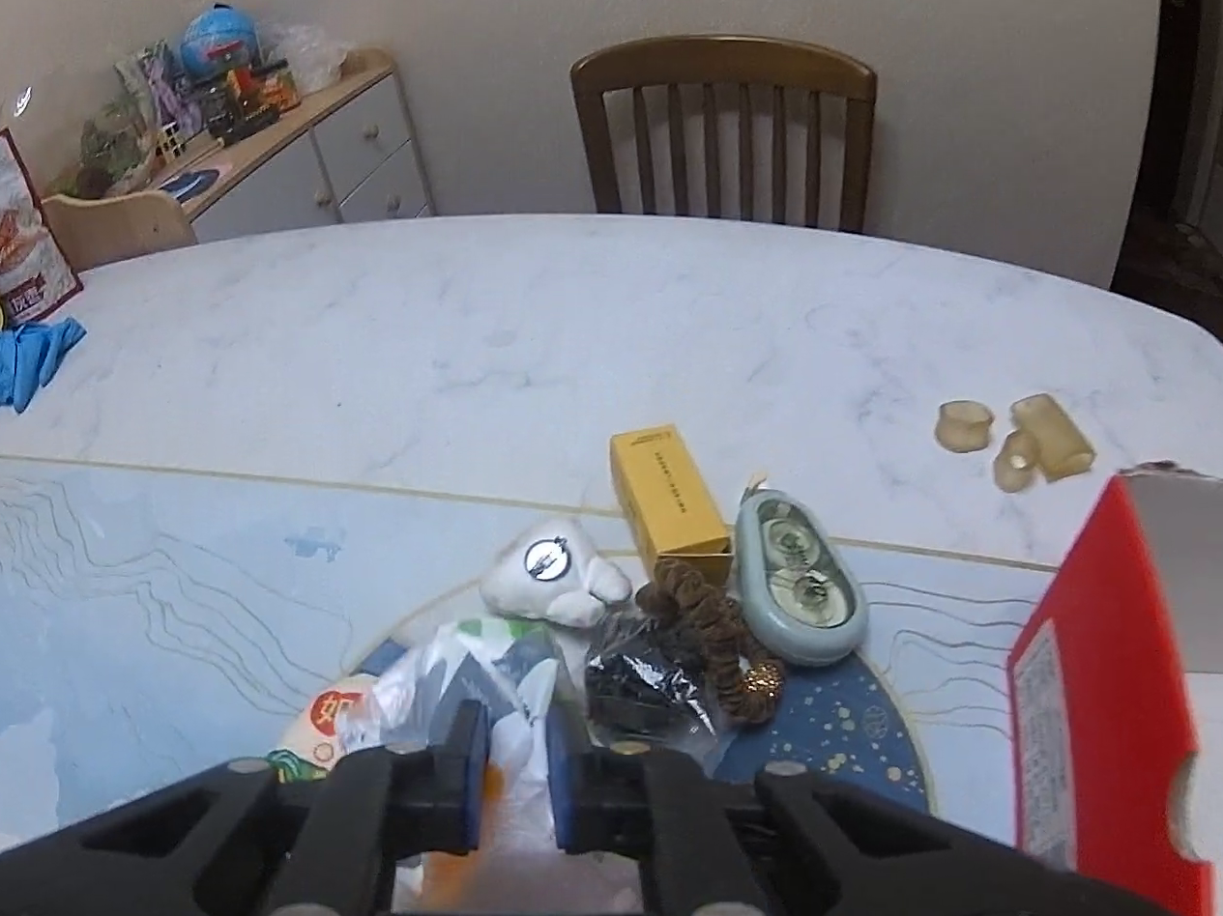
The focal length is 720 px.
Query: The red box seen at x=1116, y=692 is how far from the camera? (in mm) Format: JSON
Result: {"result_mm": 152}
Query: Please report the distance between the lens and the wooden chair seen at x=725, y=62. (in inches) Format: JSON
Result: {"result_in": 33.4}
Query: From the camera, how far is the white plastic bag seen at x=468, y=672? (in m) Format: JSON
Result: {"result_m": 0.151}
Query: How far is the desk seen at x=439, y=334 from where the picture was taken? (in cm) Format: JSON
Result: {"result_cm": 45.8}
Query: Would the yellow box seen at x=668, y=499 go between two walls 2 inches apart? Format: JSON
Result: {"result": true}
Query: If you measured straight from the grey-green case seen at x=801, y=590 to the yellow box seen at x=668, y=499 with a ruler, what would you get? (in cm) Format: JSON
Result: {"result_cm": 6.6}
